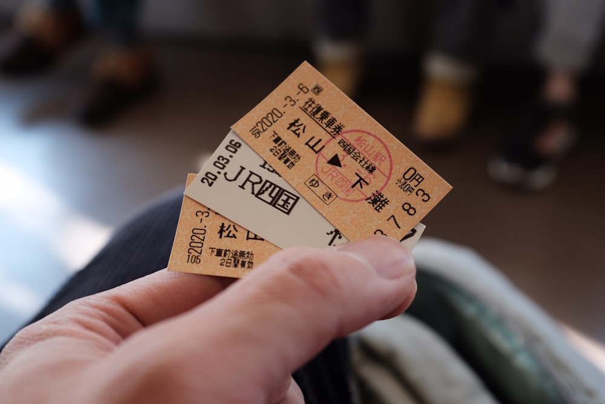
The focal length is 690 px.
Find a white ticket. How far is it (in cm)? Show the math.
Position in the image: (264, 199)
Edges: (201, 170), (409, 248)
Span in pixels = √((409 - 201)² + (248 - 170)²) = 222 px
Physical span ≈ 6.4 cm
Distance from the camera = focal length · physical span / span in pixels = 690 · 6.4 / 222 = 19.9 cm
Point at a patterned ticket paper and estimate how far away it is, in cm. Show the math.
Position in the image: (340, 158)
Edges: (261, 102), (420, 218)
Span in pixels = √((420 - 261)² + (218 - 102)²) = 197 px
Physical span ≈ 5.7 cm
Distance from the camera = focal length · physical span / span in pixels = 690 · 5.7 / 197 = 20.0 cm
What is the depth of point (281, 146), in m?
0.200
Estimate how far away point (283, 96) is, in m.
0.201
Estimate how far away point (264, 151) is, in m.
0.199
